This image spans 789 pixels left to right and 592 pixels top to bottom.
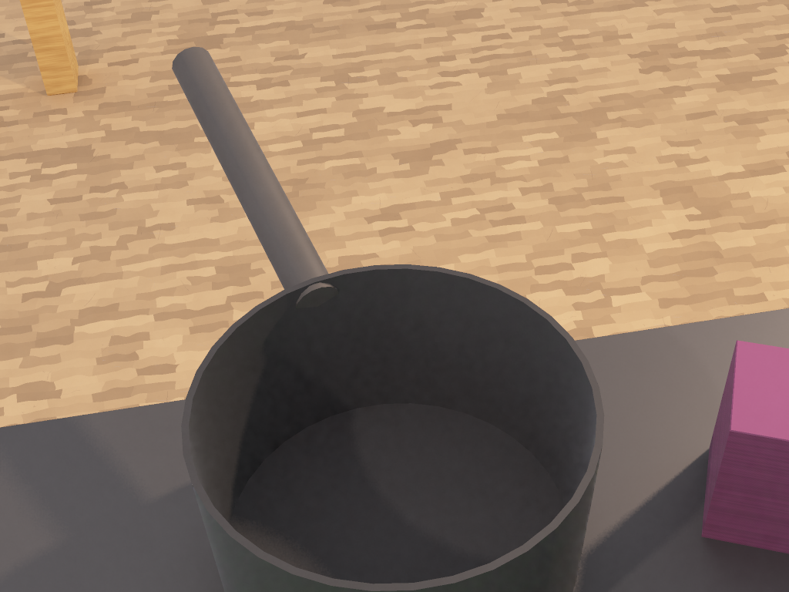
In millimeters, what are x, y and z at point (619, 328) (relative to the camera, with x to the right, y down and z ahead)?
(341, 50, 1750)

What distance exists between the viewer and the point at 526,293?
5.944ft

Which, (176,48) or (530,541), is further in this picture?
(176,48)

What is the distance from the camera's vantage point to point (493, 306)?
0.52 m

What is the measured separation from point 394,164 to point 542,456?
154.0 cm

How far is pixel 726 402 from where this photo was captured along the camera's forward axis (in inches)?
20.17

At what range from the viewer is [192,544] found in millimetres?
534

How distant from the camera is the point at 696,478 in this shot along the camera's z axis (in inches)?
21.73

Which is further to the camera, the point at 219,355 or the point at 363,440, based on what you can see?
the point at 363,440

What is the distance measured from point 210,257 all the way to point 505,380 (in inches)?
55.11

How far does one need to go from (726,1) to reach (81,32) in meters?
1.35

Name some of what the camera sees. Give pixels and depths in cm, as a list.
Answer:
- pot (382, 415): 58.1 cm

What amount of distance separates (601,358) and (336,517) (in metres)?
0.17

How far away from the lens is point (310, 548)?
0.53 meters

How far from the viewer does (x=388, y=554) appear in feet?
1.71

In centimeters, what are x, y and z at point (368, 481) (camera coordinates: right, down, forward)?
(-1.2, 8.9, 55.2)

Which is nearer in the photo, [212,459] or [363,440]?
[212,459]

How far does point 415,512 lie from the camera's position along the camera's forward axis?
0.54 m
